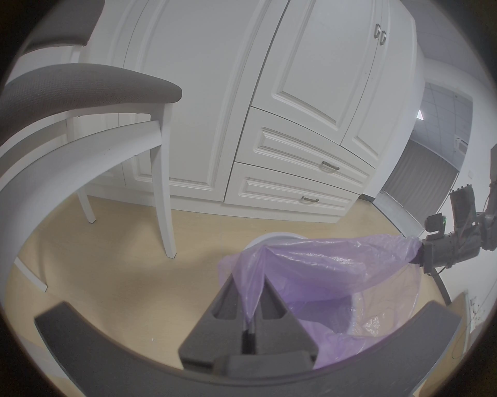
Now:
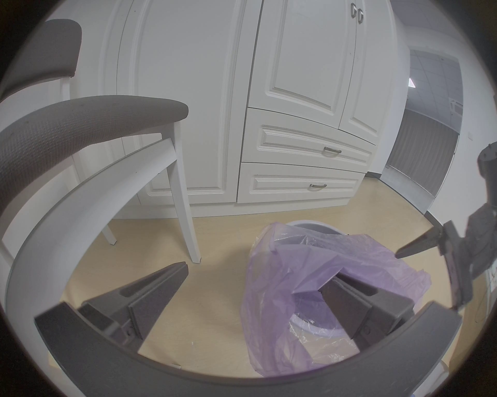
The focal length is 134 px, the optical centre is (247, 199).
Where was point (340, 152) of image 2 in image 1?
[338, 169]
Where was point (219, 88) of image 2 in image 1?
[225, 82]
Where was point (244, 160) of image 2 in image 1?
[238, 160]
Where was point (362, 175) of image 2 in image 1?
[356, 196]
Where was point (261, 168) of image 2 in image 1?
[254, 171]
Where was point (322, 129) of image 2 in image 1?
[324, 142]
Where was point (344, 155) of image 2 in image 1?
[342, 173]
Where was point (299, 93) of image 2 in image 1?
[306, 102]
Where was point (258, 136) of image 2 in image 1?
[257, 138]
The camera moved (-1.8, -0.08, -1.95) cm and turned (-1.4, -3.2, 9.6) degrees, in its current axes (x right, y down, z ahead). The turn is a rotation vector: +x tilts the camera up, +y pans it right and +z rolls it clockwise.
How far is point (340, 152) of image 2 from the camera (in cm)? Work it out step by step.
Match in image 1: (338, 169)
Lens distortion: too large to triangulate
Depth by eye ≈ 51.7 cm
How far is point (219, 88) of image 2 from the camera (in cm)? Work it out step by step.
Match in image 1: (225, 82)
Lens distortion: too large to triangulate
Depth by eye ≈ 30.9 cm
